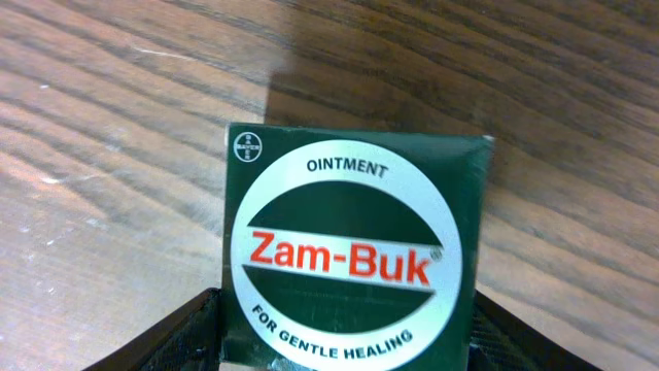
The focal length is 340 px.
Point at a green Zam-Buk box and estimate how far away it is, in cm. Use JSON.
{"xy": [353, 210], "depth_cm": 7.7}
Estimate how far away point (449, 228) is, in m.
0.074
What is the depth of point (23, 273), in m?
0.153
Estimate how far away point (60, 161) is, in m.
0.125
